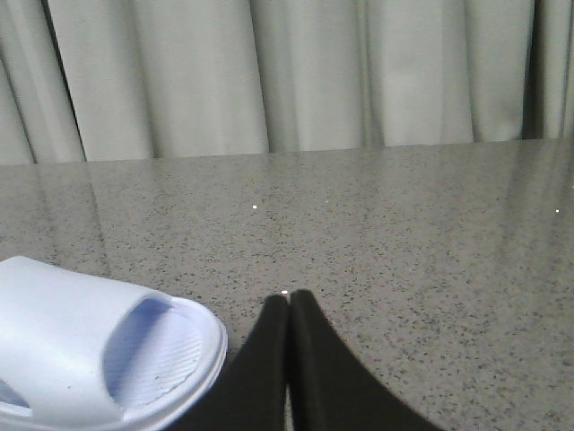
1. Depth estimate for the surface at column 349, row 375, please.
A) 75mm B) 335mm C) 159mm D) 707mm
A
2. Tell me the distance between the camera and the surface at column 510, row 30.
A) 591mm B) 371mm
A
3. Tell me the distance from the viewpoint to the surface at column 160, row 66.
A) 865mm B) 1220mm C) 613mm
C
